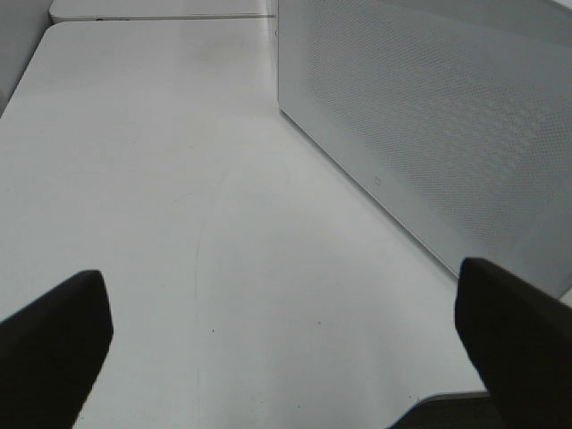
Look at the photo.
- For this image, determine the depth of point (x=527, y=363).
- Approximately 9.2 cm.
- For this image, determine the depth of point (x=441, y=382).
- Approximately 35.3 cm.
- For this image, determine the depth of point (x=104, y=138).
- Approximately 52.9 cm.
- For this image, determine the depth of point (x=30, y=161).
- Approximately 50.4 cm.
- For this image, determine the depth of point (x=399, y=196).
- Approximately 42.5 cm.
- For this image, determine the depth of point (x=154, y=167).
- Approximately 49.8 cm.
